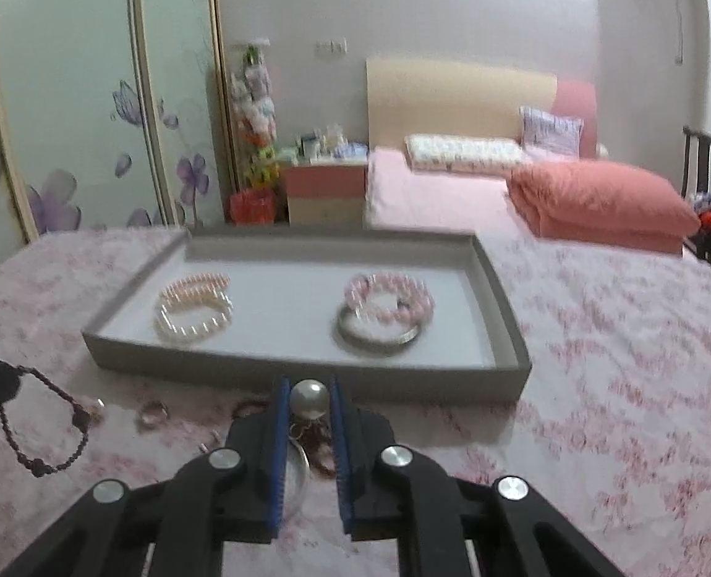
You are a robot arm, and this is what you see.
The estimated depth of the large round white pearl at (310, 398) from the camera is 12.3 centimetres.
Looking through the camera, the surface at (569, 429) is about 21.3 centimetres away.
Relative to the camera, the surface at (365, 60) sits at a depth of 194.9 centimetres.
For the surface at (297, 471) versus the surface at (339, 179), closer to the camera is the surface at (297, 471).
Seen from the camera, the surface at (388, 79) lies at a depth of 195.4 centimetres.
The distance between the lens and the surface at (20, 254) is 46.1 centimetres.
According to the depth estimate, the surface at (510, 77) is 187.5 centimetres from the camera.
